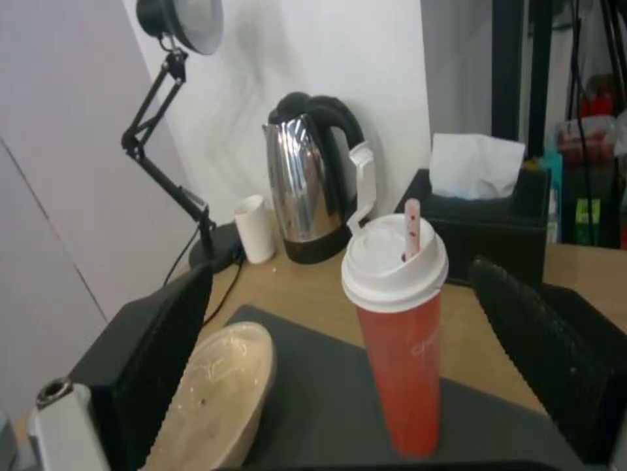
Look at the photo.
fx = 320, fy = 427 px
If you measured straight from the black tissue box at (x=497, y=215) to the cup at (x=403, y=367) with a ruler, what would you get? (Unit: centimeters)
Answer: about 25.5 cm
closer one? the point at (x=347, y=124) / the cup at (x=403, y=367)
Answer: the cup at (x=403, y=367)
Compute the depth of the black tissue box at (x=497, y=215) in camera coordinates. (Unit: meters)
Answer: about 0.429 m
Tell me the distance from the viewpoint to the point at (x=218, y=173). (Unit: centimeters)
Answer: about 99.7 cm
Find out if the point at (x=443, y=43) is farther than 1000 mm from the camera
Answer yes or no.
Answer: no
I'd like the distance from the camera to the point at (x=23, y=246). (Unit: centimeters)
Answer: about 89.2 cm
